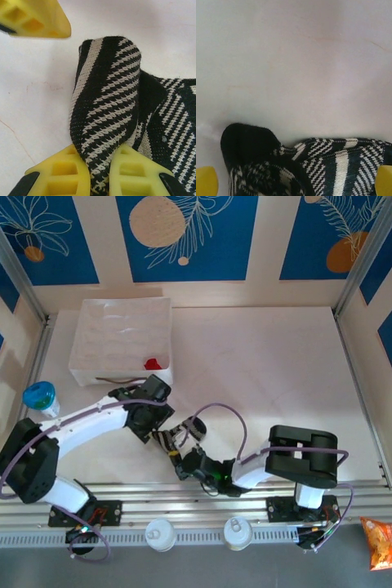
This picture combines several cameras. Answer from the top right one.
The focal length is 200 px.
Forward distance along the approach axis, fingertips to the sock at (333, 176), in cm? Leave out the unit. 5
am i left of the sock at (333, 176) yep
